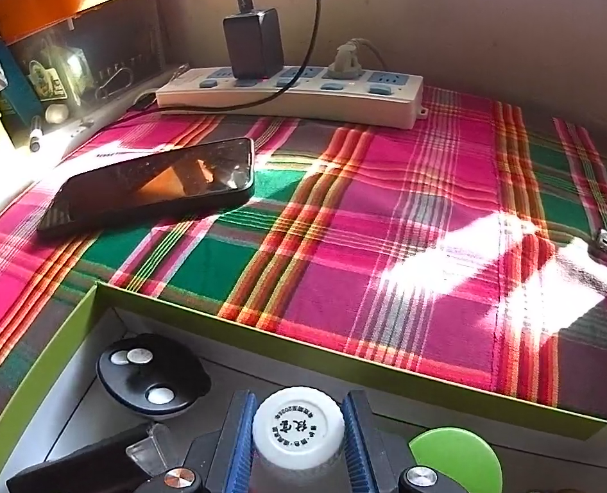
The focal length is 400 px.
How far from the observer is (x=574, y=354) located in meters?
0.149

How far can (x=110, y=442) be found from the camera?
4.32 inches

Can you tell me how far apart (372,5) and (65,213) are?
14.82 inches

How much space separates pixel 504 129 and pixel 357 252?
0.216 metres

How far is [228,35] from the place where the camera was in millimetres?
324

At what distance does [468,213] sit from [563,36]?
0.278m

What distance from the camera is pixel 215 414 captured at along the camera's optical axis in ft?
0.467

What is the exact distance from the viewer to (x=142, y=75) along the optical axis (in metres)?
0.492

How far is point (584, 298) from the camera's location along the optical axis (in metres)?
0.171

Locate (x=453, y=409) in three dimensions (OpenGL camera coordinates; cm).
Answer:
(5.0, -5.2, -11.6)

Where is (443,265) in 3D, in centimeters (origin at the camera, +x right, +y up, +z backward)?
(7.2, -0.8, -19.3)

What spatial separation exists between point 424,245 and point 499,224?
55mm

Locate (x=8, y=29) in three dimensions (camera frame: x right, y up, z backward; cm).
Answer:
(-37.7, 30.6, -35.2)

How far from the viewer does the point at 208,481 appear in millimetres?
72

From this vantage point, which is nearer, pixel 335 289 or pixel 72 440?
pixel 72 440

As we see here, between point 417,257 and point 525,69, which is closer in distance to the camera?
point 417,257

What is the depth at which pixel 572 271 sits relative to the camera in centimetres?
18.5

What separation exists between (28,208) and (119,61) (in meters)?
0.274

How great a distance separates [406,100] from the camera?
0.292 metres

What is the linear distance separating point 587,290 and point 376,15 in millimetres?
365

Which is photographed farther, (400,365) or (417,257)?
(417,257)

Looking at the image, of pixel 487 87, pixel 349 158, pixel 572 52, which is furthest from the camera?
pixel 487 87

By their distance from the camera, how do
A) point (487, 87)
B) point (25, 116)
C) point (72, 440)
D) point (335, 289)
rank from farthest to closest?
point (25, 116) > point (487, 87) > point (335, 289) > point (72, 440)
